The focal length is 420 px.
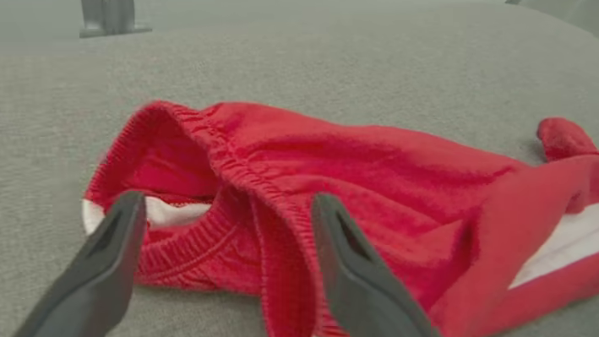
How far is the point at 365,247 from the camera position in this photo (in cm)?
9.1

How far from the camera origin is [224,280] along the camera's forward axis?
0.16 m

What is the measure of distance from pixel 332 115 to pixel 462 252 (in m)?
0.14

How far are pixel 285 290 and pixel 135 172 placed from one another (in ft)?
0.30

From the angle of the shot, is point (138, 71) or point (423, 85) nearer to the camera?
point (138, 71)

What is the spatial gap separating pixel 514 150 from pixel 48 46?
13.90 inches

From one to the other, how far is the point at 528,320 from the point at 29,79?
316 millimetres

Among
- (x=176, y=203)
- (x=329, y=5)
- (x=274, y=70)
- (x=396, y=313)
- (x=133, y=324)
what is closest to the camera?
(x=396, y=313)

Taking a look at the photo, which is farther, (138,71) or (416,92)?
(416,92)

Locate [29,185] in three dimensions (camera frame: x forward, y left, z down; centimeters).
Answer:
(18.8, 13.7, 0.8)

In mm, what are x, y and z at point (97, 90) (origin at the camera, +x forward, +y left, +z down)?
(260, 135, -54)

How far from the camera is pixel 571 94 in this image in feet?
1.30

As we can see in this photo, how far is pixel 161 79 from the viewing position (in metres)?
0.28

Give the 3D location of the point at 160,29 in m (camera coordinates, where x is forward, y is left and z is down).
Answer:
(0.646, 0.223, -0.229)

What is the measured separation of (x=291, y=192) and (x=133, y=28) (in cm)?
57.4

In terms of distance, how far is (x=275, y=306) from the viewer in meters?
0.15

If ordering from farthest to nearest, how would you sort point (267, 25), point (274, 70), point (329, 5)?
point (329, 5), point (267, 25), point (274, 70)

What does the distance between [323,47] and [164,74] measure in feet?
0.49

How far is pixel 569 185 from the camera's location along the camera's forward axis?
210mm

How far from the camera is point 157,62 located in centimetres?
30.4

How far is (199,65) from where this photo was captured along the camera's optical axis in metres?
0.31

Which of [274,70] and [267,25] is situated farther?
[267,25]

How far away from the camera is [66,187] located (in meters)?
0.19
